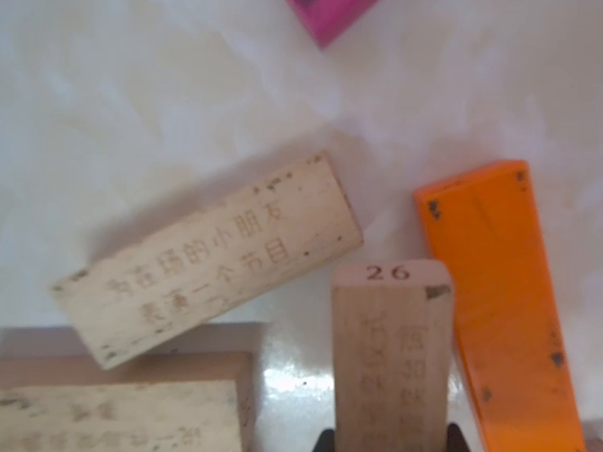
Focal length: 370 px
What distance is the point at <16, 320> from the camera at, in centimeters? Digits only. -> 12.6
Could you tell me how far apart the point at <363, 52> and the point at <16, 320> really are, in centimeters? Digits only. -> 12.2
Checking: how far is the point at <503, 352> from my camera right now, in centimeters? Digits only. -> 9.3
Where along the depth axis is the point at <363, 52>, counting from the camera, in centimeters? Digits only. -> 9.8
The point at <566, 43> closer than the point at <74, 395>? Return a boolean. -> true
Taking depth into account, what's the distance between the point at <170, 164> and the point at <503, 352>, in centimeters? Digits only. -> 10.4
